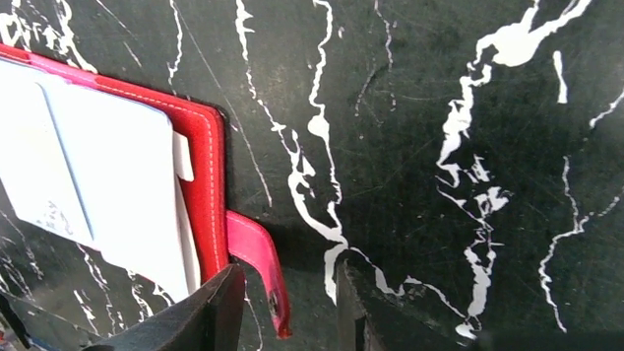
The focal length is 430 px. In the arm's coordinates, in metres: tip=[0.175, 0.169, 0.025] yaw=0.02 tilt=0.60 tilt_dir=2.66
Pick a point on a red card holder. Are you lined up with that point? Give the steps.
Red card holder: pixel (229, 233)
Where the gripper would land if lowered straight down: (307, 252)
Error right in the picture ≈ -0.034 m
Error up in the picture ≈ -0.001 m
Picture right, in the arm's axes = (cos(yaw), sin(yaw)) = (cos(0.02), sin(0.02)) = (1.000, 0.020)
Picture up, in the arm's axes = (-sin(yaw), cos(yaw)) = (-0.020, 1.000)
Move = error right × picture right + error up × picture up = -0.034 × (1.000, 0.020) + (-0.001) × (-0.020, 1.000) = (-0.034, -0.002) m
New position = tip + move = (0.175, 0.169) + (-0.034, -0.002) = (0.141, 0.167) m
Distance to move = √((-0.034)² + (-0.002)²) = 0.034 m
Lined up (within 0.02 m)? 0.034 ≥ 0.02, so no
